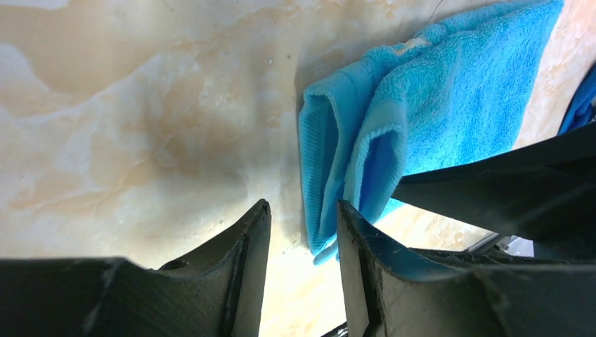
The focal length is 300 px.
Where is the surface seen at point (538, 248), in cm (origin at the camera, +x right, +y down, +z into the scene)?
(11.7, 4.0, 14.9)

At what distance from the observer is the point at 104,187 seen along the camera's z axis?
4.46 inches

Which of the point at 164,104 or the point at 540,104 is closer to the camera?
the point at 164,104

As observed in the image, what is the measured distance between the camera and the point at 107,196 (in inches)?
4.54

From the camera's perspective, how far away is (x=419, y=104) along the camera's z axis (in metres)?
0.168

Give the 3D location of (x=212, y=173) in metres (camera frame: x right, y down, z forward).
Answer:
(-0.041, 0.002, 0.139)

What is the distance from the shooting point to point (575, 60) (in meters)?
0.378

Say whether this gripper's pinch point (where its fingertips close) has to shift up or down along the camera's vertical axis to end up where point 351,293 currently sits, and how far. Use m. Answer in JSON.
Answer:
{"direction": "down", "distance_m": 0.024}

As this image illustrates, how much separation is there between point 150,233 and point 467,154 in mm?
221

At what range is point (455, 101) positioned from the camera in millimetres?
194

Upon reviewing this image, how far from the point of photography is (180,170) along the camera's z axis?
5.07 inches

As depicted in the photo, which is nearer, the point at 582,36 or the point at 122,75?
the point at 122,75

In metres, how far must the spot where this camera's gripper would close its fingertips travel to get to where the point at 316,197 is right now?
0.023

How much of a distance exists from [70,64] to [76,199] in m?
0.048

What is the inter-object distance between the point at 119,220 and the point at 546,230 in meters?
0.195

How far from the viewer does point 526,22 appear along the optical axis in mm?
200

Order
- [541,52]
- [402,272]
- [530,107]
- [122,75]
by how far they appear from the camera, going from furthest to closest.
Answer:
[530,107] → [541,52] → [122,75] → [402,272]

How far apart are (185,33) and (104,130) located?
4.5cm

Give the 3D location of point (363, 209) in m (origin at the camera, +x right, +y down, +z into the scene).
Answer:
(0.033, 0.023, 0.168)

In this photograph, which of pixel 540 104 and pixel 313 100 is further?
pixel 540 104

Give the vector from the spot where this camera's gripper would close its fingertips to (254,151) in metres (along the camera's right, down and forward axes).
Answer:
(-0.024, -0.028, -0.002)

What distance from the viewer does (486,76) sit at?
20.4 cm

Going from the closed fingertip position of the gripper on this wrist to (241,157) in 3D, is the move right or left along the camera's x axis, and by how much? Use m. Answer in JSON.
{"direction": "left", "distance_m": 0.029}

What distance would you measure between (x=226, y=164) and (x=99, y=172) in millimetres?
50

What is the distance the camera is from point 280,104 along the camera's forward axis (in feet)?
0.473

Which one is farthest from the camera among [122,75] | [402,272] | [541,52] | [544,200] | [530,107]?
[530,107]

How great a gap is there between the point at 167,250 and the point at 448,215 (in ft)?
0.469
